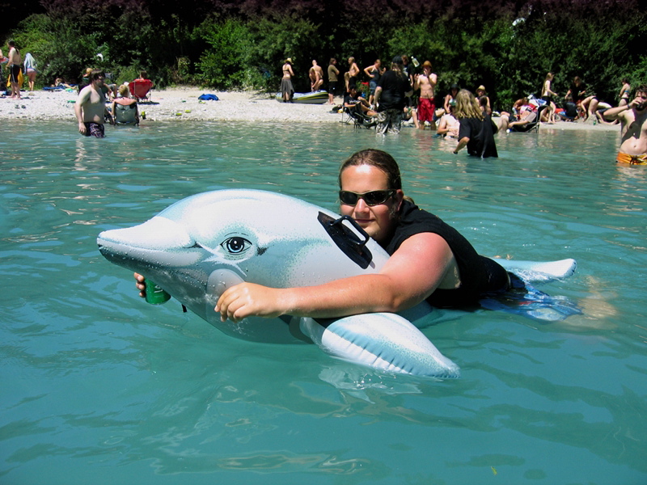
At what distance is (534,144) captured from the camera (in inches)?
547

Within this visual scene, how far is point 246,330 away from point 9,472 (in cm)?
100

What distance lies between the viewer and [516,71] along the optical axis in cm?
2431

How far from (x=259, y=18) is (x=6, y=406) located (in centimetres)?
2708

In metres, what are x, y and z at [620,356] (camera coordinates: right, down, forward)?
(1.39, 0.54, 2.83)

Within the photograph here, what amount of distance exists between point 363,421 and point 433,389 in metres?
0.39

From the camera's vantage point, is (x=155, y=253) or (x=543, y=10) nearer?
(x=155, y=253)

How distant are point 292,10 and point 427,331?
25711mm

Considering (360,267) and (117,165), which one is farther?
(117,165)

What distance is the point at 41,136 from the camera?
11945 millimetres

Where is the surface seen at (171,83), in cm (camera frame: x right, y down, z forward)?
(-732, -767, 2916)

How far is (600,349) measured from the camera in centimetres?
291

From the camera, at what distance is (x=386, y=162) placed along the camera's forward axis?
114 inches

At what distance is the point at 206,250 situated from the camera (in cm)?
237

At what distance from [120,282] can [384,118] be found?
1239 cm

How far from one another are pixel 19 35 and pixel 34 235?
32.9 m

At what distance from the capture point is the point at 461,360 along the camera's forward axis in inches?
109

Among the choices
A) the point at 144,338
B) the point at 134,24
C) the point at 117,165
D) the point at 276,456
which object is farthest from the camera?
the point at 134,24

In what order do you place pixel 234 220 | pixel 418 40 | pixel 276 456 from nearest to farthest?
pixel 276 456 → pixel 234 220 → pixel 418 40

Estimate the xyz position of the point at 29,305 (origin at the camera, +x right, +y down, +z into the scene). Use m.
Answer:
(-1.62, 0.34, 3.32)

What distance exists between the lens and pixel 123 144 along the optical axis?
11188 millimetres

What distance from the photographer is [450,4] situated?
90.0 ft
